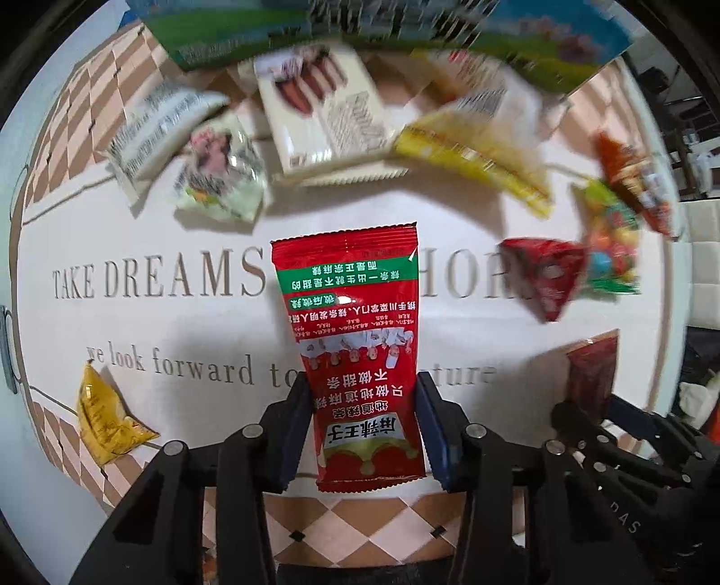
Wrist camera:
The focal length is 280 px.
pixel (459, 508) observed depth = 6.1 inches.
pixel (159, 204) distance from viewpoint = 5.2 inches.
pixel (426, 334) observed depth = 5.7 inches.
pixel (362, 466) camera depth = 4.2 inches.
